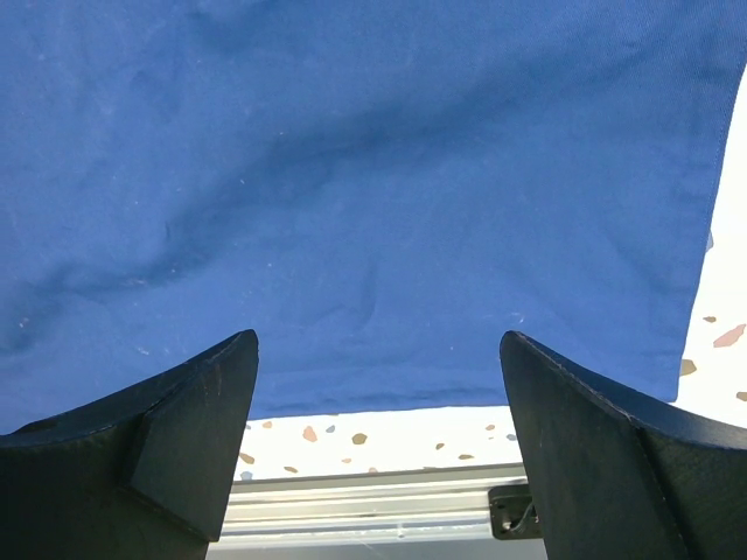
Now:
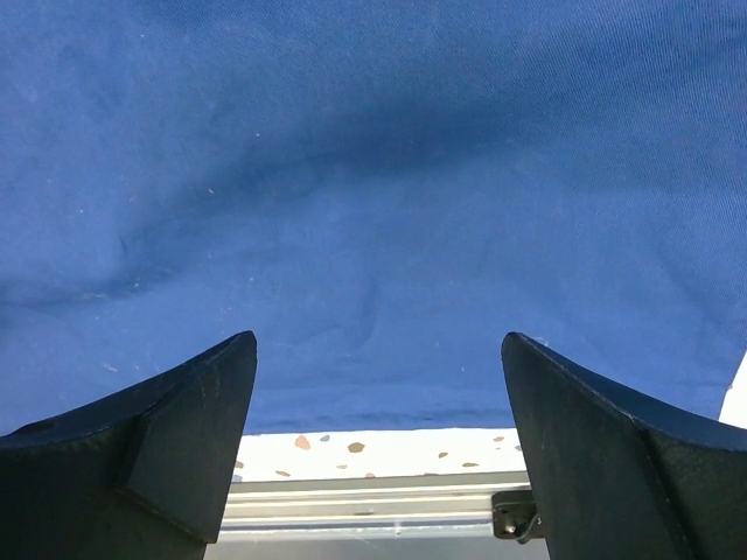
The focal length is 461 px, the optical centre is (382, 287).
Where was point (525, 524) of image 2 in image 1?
[521, 517]
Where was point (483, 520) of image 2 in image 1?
[482, 520]
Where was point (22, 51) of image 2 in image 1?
[108, 76]
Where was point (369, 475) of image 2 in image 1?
[372, 470]
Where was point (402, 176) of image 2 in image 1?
[393, 169]
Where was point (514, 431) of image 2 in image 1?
[508, 421]
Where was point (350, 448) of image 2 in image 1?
[354, 440]
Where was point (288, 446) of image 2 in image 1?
[297, 438]
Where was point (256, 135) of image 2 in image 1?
[279, 136]
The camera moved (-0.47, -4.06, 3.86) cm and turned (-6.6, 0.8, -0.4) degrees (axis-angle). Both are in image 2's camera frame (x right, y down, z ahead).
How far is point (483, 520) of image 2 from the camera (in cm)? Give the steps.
Match in image 1: (482, 520)
Lens distortion: small
With the camera's turn undone = (482, 520) rotated by (6.6, -0.8, 0.4) degrees = (469, 457)
Shift in y = 457 - 520 = -63 px
Pixels from centre = 457 - 287 = 170 px
Depth = (focal length × move down - pixels from centre × move ahead) / shift = (461 × (-4.06) - 170 × 3.86) / (-63) = (-1871.66 - 656.2) / (-63) = -2527.86 / (-63) = 40.1 cm
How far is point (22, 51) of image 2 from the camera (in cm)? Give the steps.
Match in image 1: (108, 76)
Lens distortion: small
With the camera's turn undone = (108, 76) rotated by (6.6, -0.8, 0.4) degrees = (83, 3)
Shift in x = 83 - 22 = 61 px
Pixels from centre = 83 - 382 = -299 px
Depth = (focal length × move right - pixels from centre × move ahead) / shift = (461 × (-0.47) - (-299) × 3.86) / 61 = (-216.67 - (-1154.14)) / 61 = 937.47 / 61 = 15.4 cm
